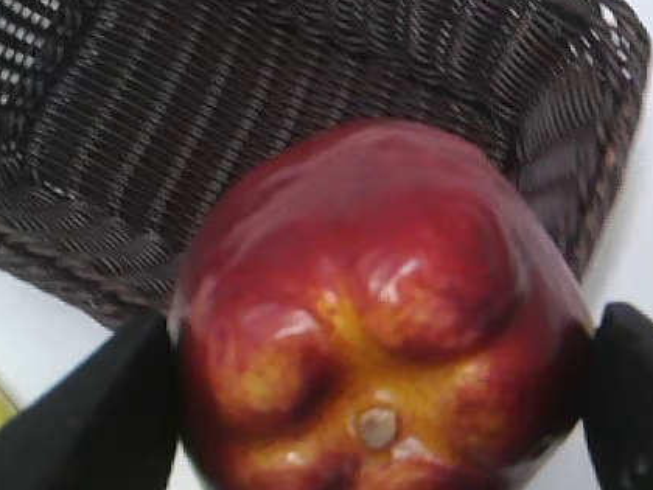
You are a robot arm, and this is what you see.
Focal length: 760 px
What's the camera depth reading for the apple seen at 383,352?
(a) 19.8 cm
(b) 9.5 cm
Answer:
b
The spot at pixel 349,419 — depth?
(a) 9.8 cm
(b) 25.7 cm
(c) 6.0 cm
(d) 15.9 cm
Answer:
a
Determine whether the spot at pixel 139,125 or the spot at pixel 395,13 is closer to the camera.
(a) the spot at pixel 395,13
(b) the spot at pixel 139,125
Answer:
a
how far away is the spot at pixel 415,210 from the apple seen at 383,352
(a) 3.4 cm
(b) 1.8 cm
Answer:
b
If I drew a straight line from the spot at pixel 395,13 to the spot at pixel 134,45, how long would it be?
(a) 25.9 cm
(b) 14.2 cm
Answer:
b
